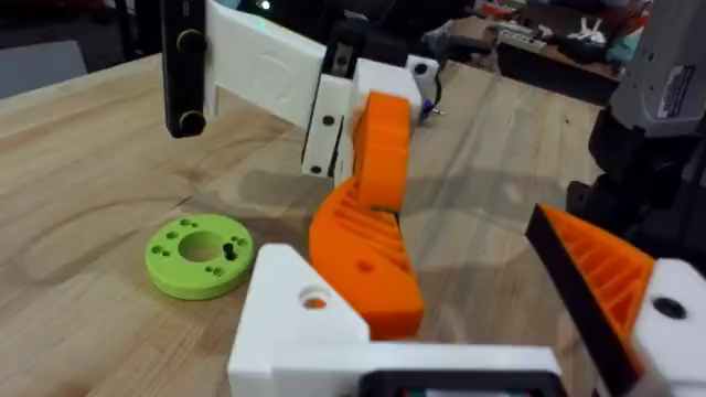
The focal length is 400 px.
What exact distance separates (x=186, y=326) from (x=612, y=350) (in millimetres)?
283

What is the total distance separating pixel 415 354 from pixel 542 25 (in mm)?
2024

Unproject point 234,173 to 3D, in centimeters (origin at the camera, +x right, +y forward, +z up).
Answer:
(-13.4, 46.8, 3.4)

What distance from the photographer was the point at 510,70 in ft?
5.20

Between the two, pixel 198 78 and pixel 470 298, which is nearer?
pixel 198 78

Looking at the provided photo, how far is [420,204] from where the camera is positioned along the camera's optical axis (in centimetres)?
48.0

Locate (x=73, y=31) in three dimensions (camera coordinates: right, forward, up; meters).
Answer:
(-1.881, 2.730, 1.164)

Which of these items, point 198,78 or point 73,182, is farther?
point 73,182

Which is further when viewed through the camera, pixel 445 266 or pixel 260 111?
pixel 260 111

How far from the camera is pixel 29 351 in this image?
0.901 ft

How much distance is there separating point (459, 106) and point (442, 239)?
1.255 ft

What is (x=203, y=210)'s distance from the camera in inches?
16.22

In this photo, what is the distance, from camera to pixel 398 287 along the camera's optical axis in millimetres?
140

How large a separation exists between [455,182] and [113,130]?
1.436 feet

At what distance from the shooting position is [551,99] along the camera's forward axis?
839 mm

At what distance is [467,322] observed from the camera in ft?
1.16

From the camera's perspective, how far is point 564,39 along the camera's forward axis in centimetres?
162.7
